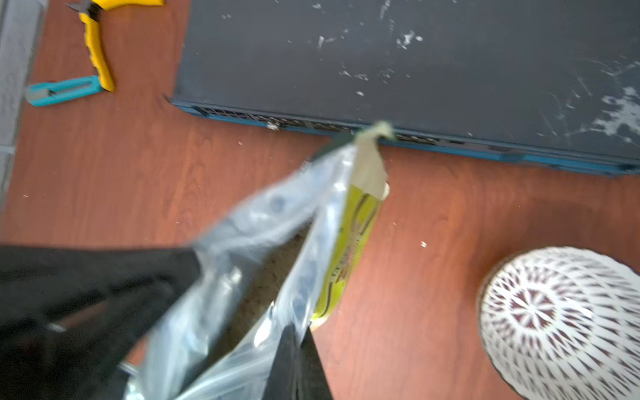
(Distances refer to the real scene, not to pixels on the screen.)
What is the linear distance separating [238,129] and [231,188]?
72mm

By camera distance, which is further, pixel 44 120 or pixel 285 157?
pixel 44 120

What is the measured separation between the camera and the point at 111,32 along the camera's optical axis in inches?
14.48

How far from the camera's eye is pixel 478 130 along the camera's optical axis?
234 millimetres

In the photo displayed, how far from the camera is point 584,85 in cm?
22.3

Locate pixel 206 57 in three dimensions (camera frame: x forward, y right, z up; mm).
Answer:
(285, -134, 156)

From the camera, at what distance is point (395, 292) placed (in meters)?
0.28

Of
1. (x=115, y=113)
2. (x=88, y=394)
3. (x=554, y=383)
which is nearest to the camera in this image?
(x=88, y=394)

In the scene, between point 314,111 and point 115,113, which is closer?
point 314,111

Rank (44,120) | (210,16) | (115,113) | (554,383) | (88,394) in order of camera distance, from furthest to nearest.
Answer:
1. (44,120)
2. (115,113)
3. (210,16)
4. (554,383)
5. (88,394)

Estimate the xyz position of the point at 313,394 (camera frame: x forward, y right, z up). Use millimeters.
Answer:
(63, -2, -45)

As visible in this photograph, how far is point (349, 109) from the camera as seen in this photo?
25.4 cm

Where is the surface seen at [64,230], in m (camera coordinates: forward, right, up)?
(0.363, -0.402, -0.044)

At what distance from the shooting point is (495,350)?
8.65 inches

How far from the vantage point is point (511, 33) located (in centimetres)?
23.4

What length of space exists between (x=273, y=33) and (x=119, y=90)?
269mm

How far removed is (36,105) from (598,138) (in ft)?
2.36

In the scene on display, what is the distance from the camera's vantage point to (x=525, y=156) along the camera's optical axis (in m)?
0.24

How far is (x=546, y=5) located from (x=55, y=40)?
0.67 meters

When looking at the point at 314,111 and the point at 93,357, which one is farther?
the point at 314,111

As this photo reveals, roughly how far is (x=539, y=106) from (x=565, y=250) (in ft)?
0.36

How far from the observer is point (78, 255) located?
7.5 cm
